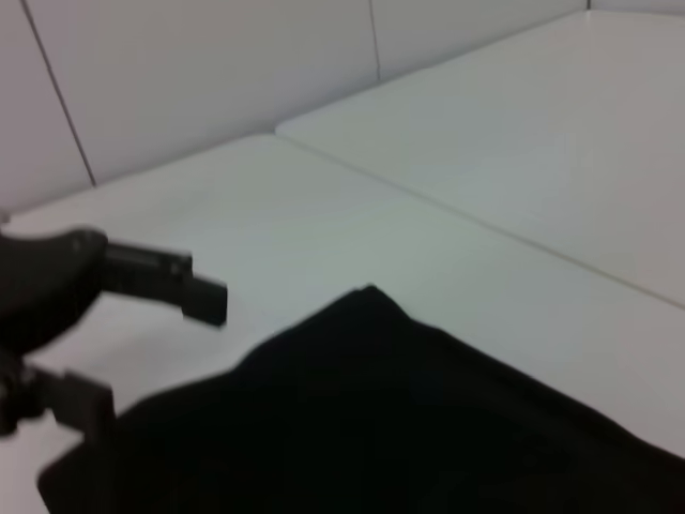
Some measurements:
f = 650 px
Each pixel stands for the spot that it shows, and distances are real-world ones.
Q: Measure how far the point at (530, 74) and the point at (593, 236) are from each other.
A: 39.1 cm
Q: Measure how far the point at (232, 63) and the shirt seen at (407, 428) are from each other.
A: 53.5 cm
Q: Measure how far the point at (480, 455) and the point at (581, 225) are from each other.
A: 23.4 cm
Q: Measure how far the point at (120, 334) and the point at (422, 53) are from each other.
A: 59.9 cm
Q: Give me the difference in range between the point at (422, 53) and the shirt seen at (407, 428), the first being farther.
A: 55.0 cm
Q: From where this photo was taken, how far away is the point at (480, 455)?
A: 30.7 cm
